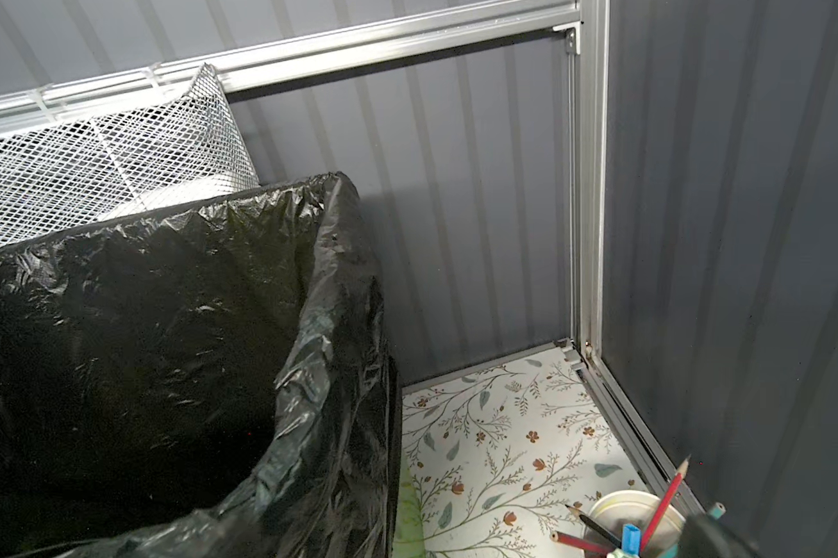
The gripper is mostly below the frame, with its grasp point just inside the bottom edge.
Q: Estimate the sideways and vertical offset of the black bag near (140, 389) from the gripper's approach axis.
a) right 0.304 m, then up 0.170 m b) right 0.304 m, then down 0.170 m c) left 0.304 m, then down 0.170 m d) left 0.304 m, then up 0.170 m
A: c) left 0.304 m, then down 0.170 m
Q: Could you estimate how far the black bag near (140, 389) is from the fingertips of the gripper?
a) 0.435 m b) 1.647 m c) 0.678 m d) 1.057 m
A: a) 0.435 m
